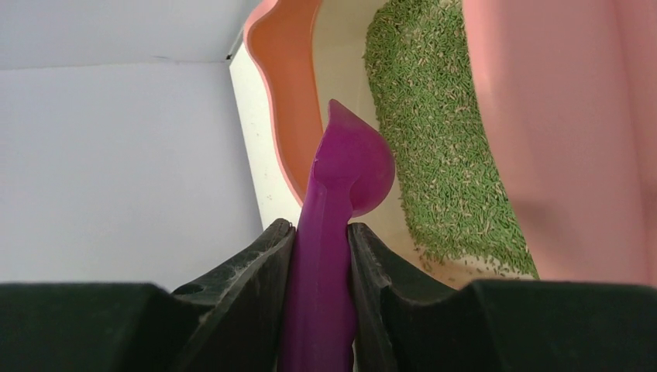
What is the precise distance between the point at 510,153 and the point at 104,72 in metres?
0.975

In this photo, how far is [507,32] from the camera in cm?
11.9

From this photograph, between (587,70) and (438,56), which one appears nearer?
(587,70)

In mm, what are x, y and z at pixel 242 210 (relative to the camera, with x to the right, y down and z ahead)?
(-241, 75, 963)

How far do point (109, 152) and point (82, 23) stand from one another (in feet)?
0.986

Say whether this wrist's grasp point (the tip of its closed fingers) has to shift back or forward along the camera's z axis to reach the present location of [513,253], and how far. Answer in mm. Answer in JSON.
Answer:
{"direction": "forward", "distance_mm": 128}

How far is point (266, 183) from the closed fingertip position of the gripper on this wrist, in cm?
69.1

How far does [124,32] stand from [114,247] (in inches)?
19.57

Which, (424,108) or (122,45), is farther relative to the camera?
(122,45)

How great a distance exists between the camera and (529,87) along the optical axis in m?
0.121

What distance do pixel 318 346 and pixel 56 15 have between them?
0.787 meters

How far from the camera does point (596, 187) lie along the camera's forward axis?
13.0cm

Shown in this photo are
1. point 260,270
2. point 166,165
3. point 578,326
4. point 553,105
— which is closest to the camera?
point 578,326

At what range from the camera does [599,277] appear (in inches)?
5.34

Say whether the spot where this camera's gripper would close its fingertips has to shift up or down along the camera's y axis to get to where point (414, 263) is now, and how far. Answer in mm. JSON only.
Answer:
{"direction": "down", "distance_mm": 74}

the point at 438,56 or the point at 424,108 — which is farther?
the point at 424,108

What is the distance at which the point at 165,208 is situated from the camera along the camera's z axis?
2.856 ft

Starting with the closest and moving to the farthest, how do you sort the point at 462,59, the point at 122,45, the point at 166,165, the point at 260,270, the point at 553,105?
the point at 260,270, the point at 553,105, the point at 462,59, the point at 122,45, the point at 166,165

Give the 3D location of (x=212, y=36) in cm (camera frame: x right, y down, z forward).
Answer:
(-27.4, -35.9, 80.4)

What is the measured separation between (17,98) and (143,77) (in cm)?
26.4

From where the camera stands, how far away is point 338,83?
1.225ft

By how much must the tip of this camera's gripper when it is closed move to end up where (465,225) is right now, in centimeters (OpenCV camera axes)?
(13.3, 2.0, 16.1)

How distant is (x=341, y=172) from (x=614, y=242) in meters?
0.117

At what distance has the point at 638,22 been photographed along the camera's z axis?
128 millimetres

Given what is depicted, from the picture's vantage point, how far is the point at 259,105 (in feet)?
2.528

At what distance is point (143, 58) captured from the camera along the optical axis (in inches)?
33.20

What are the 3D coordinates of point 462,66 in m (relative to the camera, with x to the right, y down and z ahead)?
(0.117, -0.102, 0.286)
